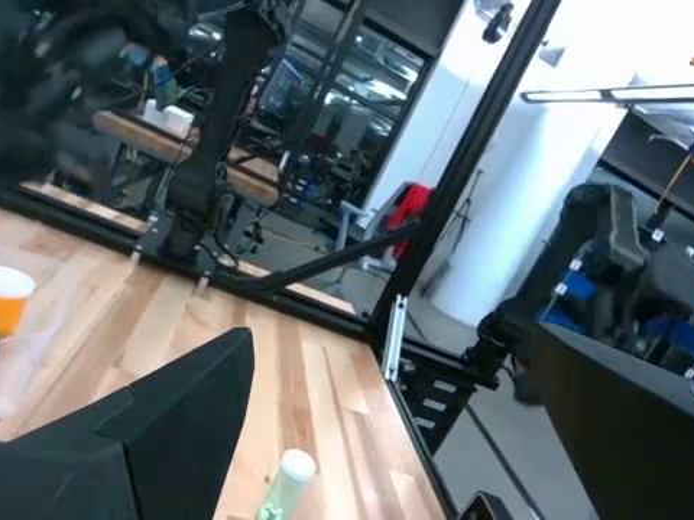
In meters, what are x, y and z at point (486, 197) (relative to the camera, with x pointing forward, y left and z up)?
(4.752, -1.413, 0.637)

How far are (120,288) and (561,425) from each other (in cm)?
63.3

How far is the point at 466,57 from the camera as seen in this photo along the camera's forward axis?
4.64 meters

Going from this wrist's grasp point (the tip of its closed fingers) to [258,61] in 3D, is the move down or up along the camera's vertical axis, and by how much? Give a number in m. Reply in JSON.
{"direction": "up", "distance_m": 0.290}

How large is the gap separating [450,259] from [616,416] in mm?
5009

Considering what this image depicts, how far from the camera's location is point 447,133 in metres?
4.75

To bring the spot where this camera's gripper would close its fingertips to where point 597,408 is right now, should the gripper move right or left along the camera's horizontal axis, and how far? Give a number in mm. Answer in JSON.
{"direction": "right", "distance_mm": 34}

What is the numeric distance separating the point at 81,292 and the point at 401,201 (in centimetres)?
291.4

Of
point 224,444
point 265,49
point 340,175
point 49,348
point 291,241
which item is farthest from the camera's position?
point 291,241

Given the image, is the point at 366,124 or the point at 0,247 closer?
the point at 0,247

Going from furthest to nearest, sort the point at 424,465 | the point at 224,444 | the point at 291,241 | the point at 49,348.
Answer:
the point at 291,241 → the point at 424,465 → the point at 49,348 → the point at 224,444

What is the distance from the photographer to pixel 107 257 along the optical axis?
68.7cm

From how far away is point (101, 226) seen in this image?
752 mm

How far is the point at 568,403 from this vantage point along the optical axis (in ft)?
0.30

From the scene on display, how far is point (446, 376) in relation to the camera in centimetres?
90.3

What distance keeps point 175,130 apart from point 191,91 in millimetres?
194

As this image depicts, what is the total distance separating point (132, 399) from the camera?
2.73 inches

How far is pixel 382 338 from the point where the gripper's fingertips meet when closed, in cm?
74.3

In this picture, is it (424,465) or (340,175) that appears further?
(340,175)

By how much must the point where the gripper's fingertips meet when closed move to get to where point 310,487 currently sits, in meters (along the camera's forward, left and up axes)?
(0.328, 0.045, -0.194)

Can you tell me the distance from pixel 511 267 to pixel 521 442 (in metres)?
1.99

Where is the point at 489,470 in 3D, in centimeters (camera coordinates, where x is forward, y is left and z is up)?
(260.3, -79.8, -118.0)

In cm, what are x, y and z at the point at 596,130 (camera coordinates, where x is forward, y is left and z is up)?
(423.7, -226.4, 117.6)

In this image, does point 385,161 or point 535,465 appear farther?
point 385,161

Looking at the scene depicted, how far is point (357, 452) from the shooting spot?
0.53 metres

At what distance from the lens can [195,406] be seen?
0.08 metres

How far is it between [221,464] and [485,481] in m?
2.75
